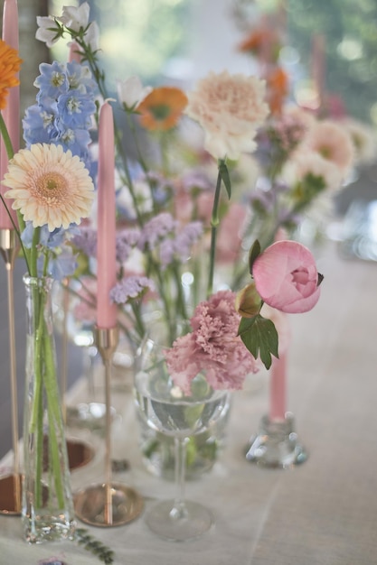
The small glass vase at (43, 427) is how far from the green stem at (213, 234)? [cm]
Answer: In the real scene, the green stem at (213, 234) and the small glass vase at (43, 427) are separated by 26.5 cm, point to point.
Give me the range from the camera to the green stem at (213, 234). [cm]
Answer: The green stem at (213, 234) has a depth from the camera of 121.5 cm.
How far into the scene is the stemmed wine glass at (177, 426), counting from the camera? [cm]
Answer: The picture puts the stemmed wine glass at (177, 426) at a depth of 117.6 cm.
